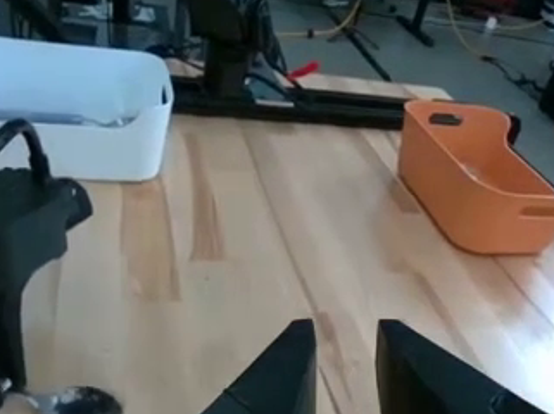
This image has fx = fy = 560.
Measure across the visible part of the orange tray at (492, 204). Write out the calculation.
Actual size ≈ 20.2 cm
Edge pixels: (406, 115), (552, 241)
Apparent size = √((552 − 406)² + (241 − 115)²) = 193 px
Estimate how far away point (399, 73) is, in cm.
357.1
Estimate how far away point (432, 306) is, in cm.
47.7
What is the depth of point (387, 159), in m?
0.693
